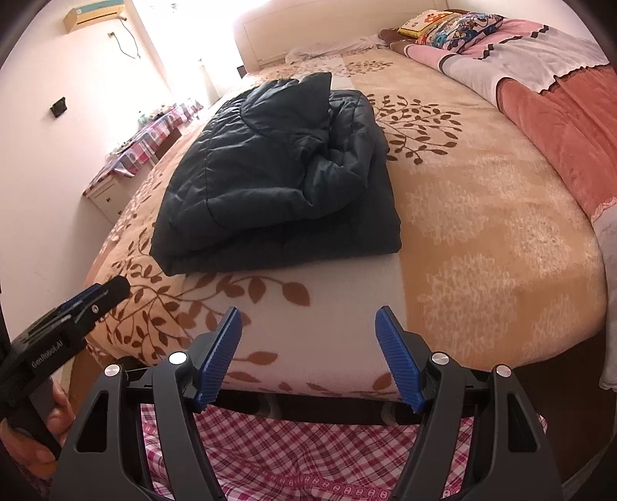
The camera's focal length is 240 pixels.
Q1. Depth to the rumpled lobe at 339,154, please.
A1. From the viewpoint of this photo, the rumpled lobe at 339,154 is 18.9 cm away.

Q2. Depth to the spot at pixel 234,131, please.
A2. From the viewpoint of this photo, the spot at pixel 234,131 is 22.5 cm away.

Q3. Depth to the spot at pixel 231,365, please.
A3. From the viewpoint of this photo, the spot at pixel 231,365 is 22.8 cm away.

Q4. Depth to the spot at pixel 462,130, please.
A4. From the viewpoint of this photo, the spot at pixel 462,130 is 31.5 cm away.

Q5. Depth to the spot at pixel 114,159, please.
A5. From the viewpoint of this photo, the spot at pixel 114,159 is 118.0 cm away.

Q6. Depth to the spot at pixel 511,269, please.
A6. From the viewpoint of this photo, the spot at pixel 511,269 is 17.1 cm away.

